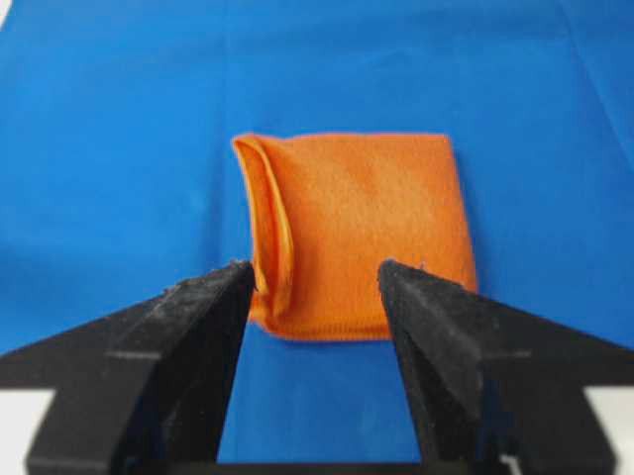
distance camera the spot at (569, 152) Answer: Approx. 438 mm.
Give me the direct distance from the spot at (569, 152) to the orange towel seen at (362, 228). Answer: Approx. 160 mm.
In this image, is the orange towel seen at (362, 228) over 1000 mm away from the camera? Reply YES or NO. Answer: NO.
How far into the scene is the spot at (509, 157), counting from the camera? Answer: Approx. 439 mm.
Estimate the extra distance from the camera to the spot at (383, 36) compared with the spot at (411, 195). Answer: Approx. 133 mm.
